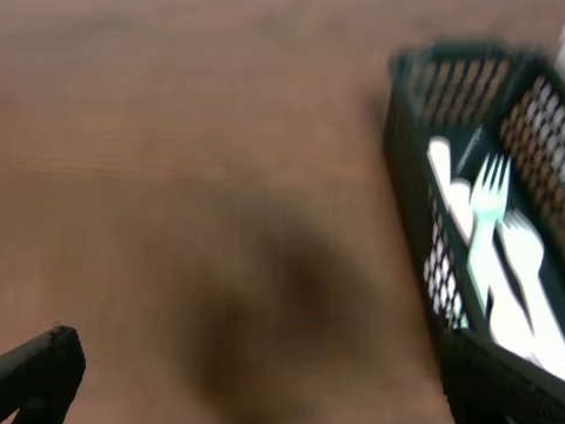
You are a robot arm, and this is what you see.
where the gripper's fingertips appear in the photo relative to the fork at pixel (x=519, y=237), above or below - Below.
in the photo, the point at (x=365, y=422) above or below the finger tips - Below.
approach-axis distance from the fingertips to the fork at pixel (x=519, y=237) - 7.5 inches.
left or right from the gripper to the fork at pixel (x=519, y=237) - Right.
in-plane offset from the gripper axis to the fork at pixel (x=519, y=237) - Right: 8.2 inches; down: 3.0 inches.
